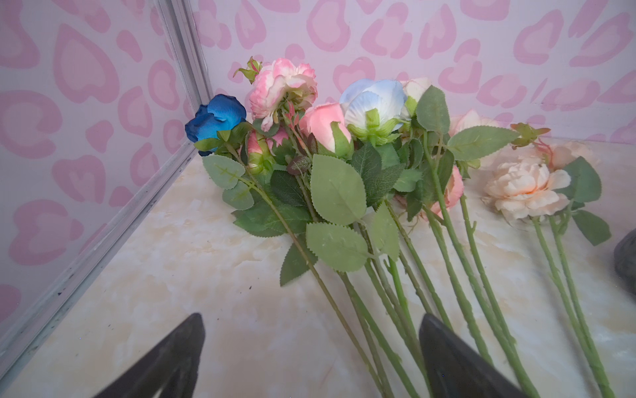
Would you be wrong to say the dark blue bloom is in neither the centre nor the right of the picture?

no

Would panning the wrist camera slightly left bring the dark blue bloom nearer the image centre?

yes

